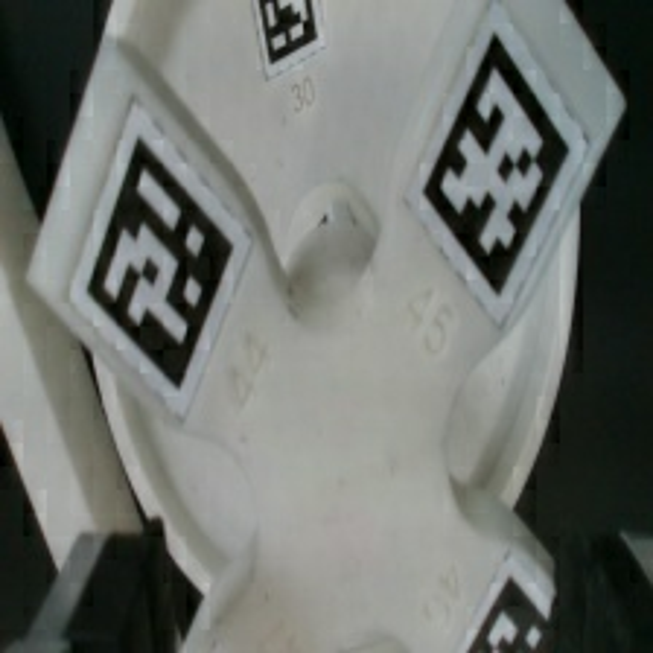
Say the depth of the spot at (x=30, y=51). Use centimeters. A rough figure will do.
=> 19 cm
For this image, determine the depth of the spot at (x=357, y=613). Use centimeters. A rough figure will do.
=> 10 cm
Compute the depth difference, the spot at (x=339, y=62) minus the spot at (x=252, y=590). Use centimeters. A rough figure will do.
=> 9 cm
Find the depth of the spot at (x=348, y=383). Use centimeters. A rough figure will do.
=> 9 cm
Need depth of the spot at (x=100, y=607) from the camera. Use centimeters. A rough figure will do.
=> 7 cm
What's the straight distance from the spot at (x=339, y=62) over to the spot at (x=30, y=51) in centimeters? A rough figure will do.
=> 12 cm
